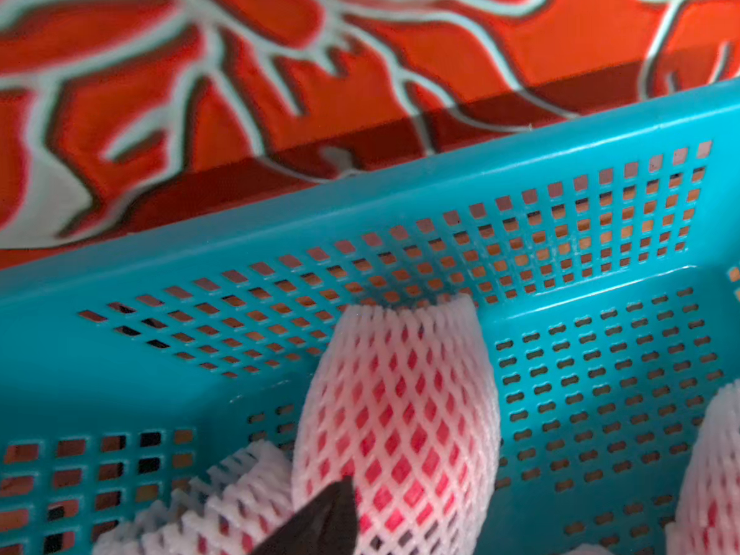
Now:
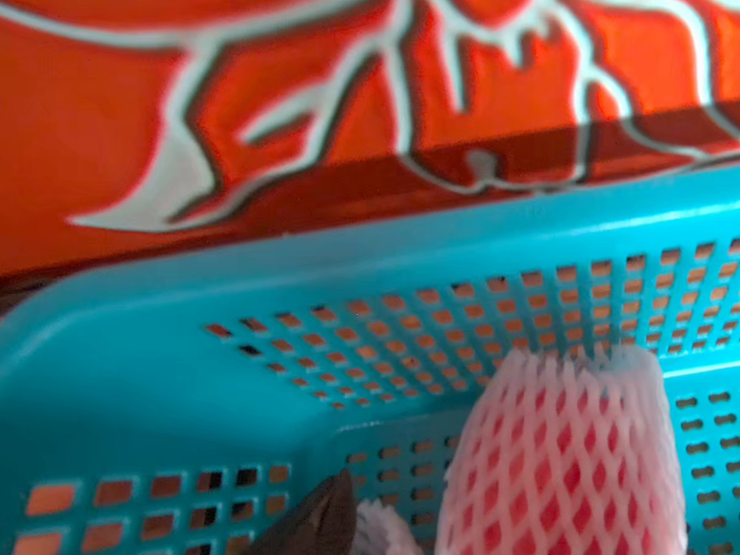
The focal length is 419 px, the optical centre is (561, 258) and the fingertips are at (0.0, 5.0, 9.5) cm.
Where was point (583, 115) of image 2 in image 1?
[411, 108]
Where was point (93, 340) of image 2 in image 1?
out of view
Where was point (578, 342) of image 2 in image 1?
[421, 296]
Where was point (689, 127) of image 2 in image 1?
[512, 109]
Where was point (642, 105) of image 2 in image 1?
[461, 96]
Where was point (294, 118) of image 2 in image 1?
[149, 136]
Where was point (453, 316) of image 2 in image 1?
[296, 285]
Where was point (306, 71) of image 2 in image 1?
[145, 97]
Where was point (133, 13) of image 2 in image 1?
out of view
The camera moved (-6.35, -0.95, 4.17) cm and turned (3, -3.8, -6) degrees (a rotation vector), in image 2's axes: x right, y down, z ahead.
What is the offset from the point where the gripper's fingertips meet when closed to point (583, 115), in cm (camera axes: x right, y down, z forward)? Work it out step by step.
Match in image 1: (411, 108)
Lens distortion: small
Corrected for the turn = (411, 108) rotated by (-3, 3.8, 6) degrees = (459, 122)
Parallax in x = 459 - 583 = -124 px
Pixels from centre = 459 - 561 = -102 px
Depth = (focal length · move right - pixels from centre · move ahead) / parallax = (419 · (-6.35) - (-102) · 4.17) / (-124) = (-2660.65 - (-425.34)) / (-124) = -2235.31 / (-124) = 18.0 cm
Right of the camera ≈ 0.9 cm
Down from the camera ≈ -5.8 cm
Offset = (right, down, depth) - fingertips = (0.9, -5.8, 18.0) - (0.0, 5.0, 9.5) = (0.9, -10.8, 8.5) cm
Would closing now pinch that exact spot? no
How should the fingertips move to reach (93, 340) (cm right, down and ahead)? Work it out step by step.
Match in image 1: out of view, so can't triangulate
Estimated depth ≈ 11.5 cm
Right of the camera ≈ -12.9 cm
Down from the camera ≈ 2.1 cm
Offset = (right, down, depth) - fingertips = (-12.9, 2.1, 11.5) - (0.0, 5.0, 9.5) = (-12.9, -2.9, 2.0) cm
Would closing now pinch that exact spot? no
